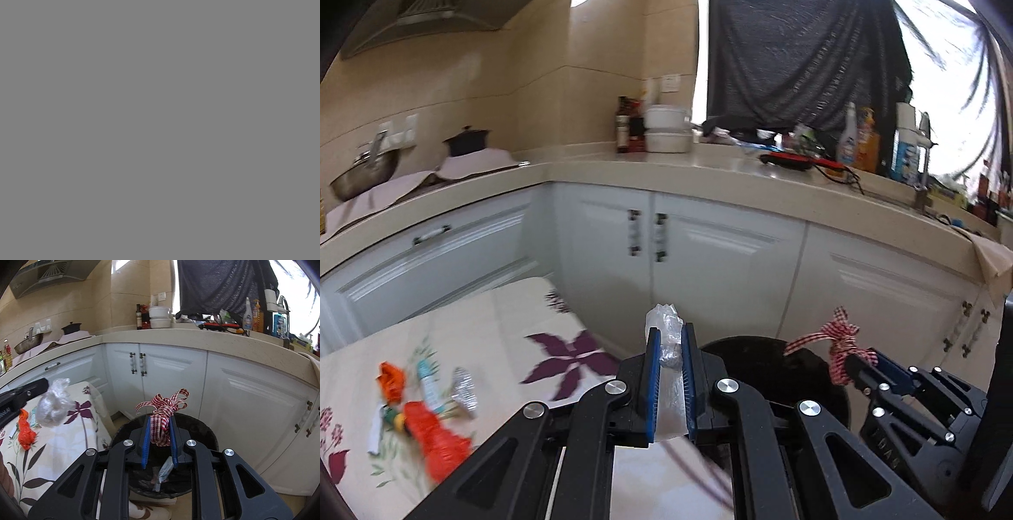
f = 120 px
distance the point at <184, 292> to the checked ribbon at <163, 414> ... 1.176 m
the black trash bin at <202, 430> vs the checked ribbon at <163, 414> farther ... the black trash bin
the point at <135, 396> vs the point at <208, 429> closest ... the point at <208, 429>
